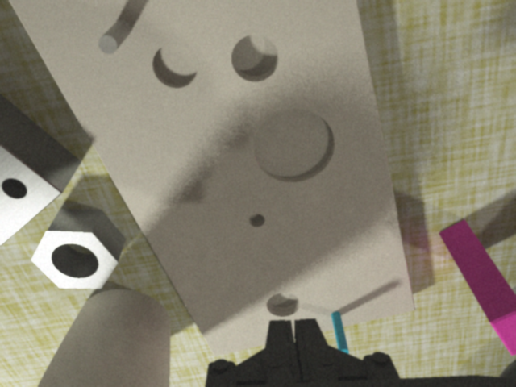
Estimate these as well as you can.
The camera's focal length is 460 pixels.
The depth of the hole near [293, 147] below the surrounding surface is 0.3 cm.
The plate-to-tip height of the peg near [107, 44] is 2.0 cm.
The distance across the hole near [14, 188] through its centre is 0.9 cm.
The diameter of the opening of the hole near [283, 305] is 1.7 cm.
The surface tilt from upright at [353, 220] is 90 degrees.
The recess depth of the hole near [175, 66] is 0.3 cm.
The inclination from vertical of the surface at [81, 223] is 0 degrees.
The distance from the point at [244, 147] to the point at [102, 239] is 7.5 cm.
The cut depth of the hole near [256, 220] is 0.5 cm.
